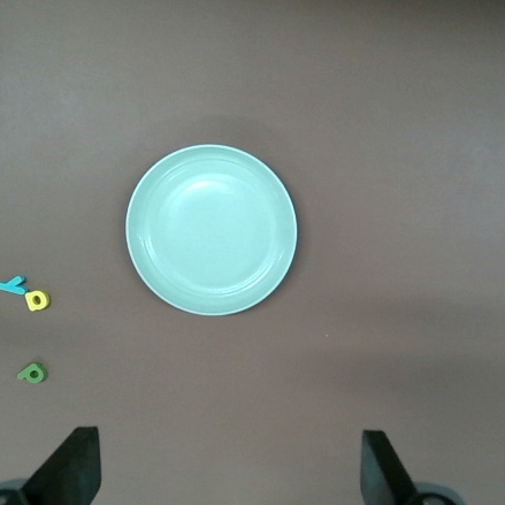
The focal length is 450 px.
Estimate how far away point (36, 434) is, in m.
0.597
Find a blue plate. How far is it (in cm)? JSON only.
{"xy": [211, 223], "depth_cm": 53.6}
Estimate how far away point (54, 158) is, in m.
0.527
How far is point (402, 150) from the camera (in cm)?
52.5
